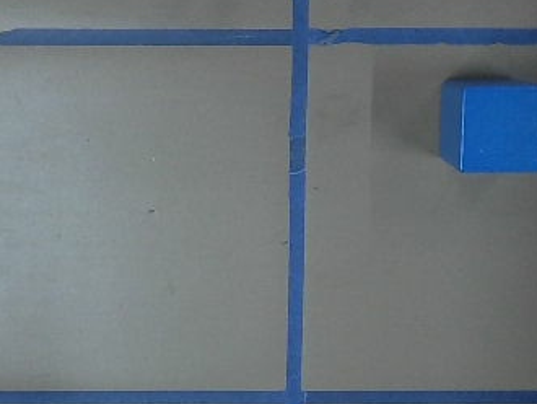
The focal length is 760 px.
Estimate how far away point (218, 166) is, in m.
0.478
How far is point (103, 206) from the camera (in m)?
0.482
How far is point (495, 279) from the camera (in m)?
0.495
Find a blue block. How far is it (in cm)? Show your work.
Position in the image: (492, 118)
Edges: (493, 171), (496, 80)
Size in the image = √((496 - 493)² + (171 - 80)²) = 91 px
Physical size ≈ 5.1 cm
Depth = focal length × physical size / size in the image = 760 × 5.1 / 91 = 42.6 cm
